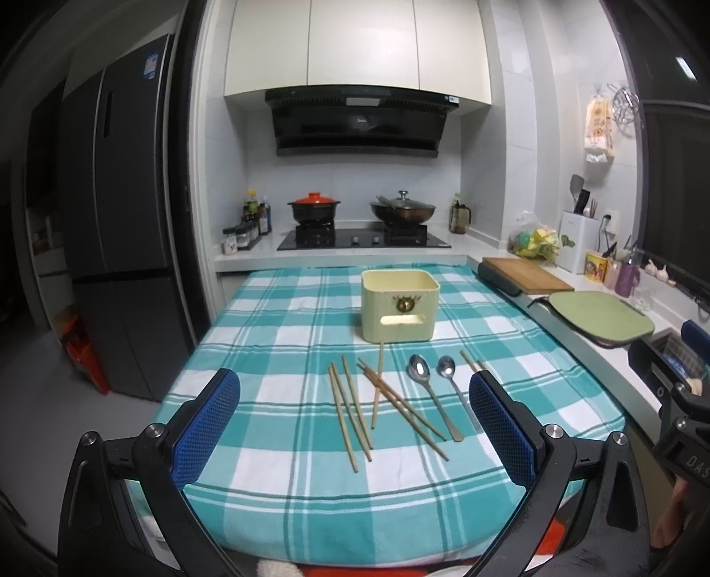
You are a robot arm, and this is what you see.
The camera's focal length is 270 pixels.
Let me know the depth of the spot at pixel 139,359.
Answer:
The camera is 107.9 cm from the spot at pixel 139,359.
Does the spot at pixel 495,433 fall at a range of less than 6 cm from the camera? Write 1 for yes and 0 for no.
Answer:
0
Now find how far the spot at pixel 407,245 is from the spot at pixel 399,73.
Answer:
I get 80.4 cm.
